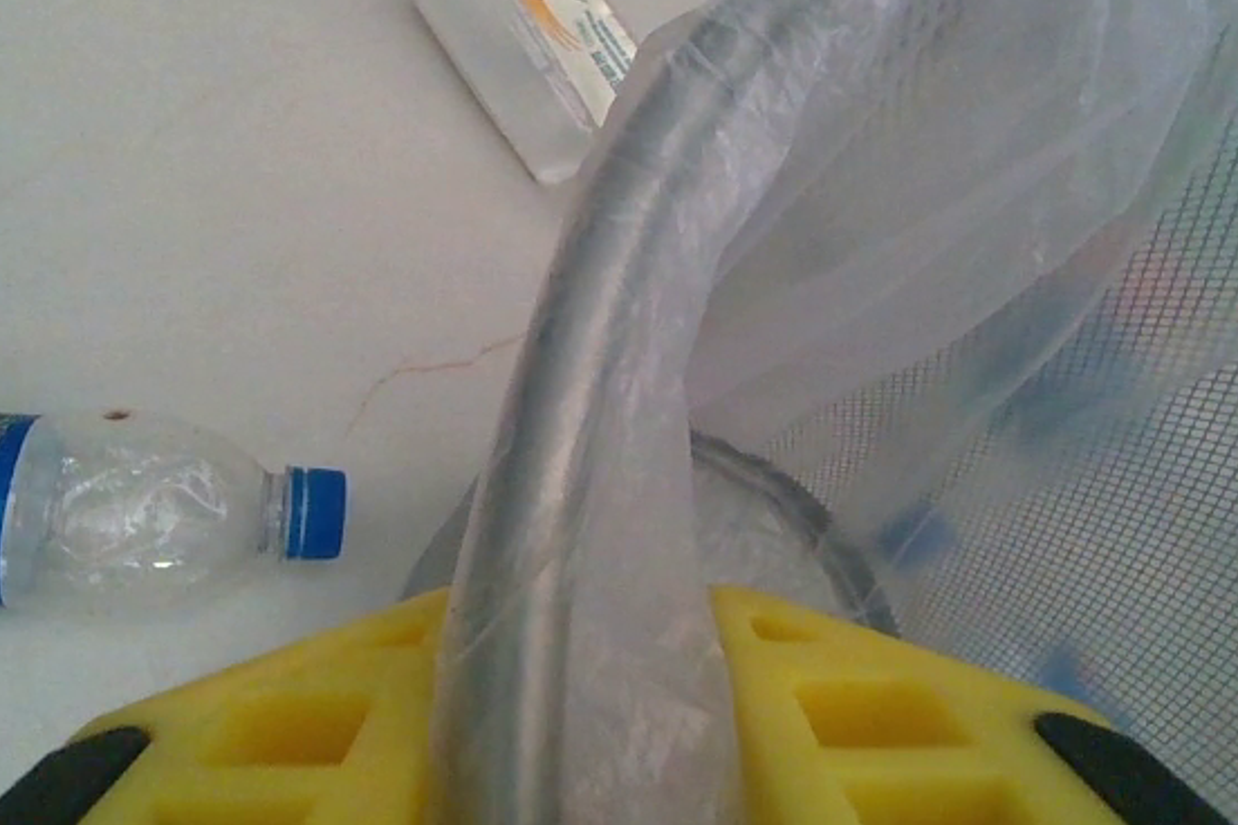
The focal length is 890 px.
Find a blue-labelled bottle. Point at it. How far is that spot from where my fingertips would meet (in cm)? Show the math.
Where the fingertips would meet: pixel (587, 632), depth ~ 9.4 cm
Blue-labelled bottle: pixel (59, 518), depth ~ 25.5 cm
Forward = object depth - fingertip depth = 25.5 - 9.4 = 16.1 cm
Right of the fingertips ~ -15.1 cm
Down from the fingertips ~ 2.8 cm
Distance = sqrt(forward**2 + right**2 + down**2) = sqrt(16.1**2 + (-15.1)**2 + 2.8**2) = 22.2 cm
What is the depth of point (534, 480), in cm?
7.1
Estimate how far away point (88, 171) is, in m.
0.343
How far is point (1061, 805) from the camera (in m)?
0.053
